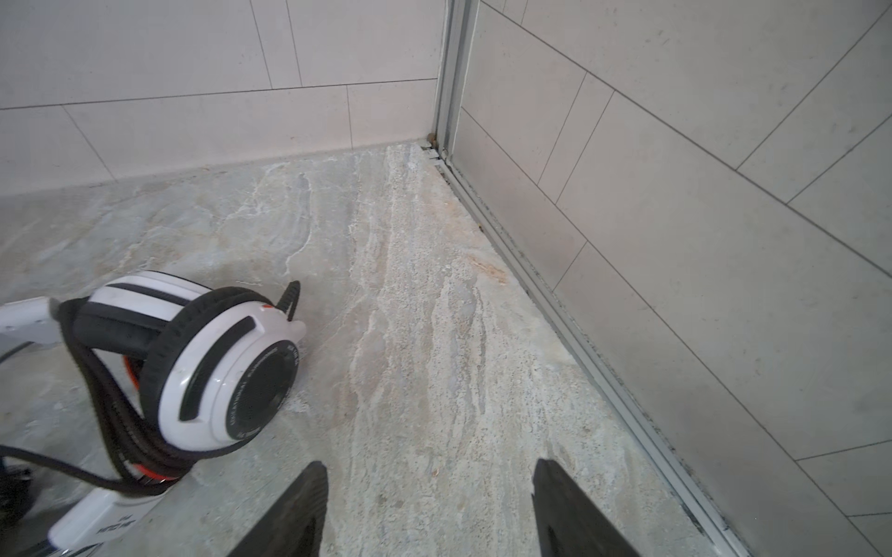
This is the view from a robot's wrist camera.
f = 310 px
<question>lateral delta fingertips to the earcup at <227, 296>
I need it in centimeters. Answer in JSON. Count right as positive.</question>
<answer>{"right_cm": -13.0}</answer>
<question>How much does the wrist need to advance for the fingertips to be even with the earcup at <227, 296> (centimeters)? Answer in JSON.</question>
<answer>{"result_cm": 12.4}</answer>
